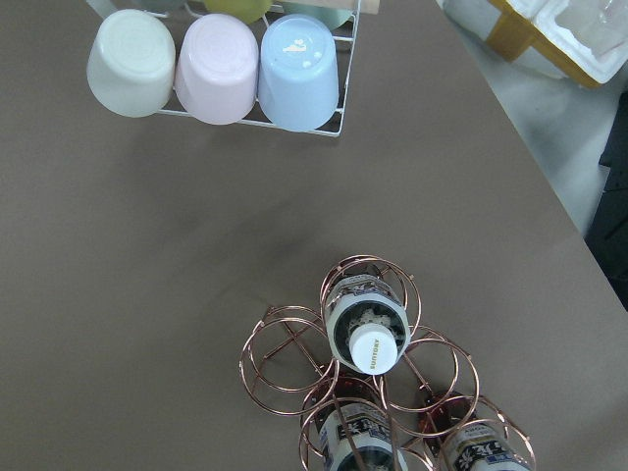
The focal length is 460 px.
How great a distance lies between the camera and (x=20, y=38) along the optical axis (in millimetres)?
498

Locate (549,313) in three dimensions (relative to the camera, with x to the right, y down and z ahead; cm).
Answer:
(26.6, 8.5, 51.7)

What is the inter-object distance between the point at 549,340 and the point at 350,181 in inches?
11.39

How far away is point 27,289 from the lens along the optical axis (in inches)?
19.88

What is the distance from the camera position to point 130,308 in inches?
20.00

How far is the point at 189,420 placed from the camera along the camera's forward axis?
1.679 feet

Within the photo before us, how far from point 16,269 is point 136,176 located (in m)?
0.169

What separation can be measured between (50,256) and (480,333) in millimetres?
488

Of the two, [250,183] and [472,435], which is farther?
[250,183]

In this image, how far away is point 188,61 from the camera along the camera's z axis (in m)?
0.339

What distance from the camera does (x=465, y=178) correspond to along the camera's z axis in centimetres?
51.1

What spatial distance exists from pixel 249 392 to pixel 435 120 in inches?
14.50

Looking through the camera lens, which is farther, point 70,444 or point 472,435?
point 70,444

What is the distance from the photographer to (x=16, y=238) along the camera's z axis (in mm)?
503

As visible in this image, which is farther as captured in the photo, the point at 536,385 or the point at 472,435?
the point at 536,385

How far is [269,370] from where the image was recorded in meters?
0.512

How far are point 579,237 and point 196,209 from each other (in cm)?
43.1

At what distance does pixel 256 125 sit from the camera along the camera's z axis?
50.6cm

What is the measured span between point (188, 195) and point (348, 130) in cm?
19.2

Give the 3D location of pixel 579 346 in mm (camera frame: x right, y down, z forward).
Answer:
(301, 124, 518)

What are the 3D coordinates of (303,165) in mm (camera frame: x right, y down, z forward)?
(-12, -81, 508)
